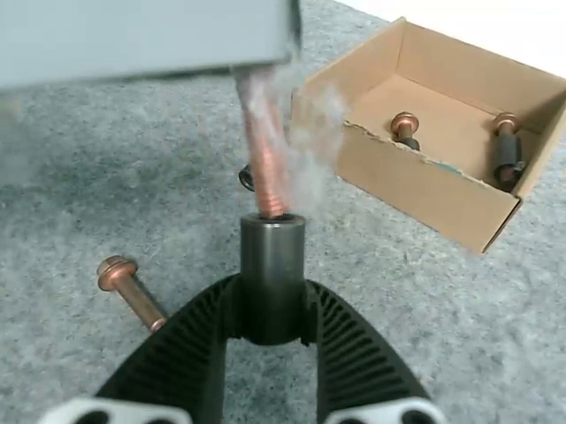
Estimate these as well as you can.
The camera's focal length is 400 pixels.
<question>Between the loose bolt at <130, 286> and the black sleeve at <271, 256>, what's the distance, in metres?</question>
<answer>About 0.123 metres</answer>
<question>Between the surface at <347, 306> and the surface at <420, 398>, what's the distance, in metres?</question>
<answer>About 0.035 metres</answer>
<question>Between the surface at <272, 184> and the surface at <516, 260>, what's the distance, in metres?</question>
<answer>About 0.194 metres</answer>
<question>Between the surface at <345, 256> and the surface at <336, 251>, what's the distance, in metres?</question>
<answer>About 0.006 metres</answer>
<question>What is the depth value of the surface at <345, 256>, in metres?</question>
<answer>About 0.233 metres</answer>
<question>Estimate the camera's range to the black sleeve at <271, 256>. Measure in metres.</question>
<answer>About 0.110 metres</answer>
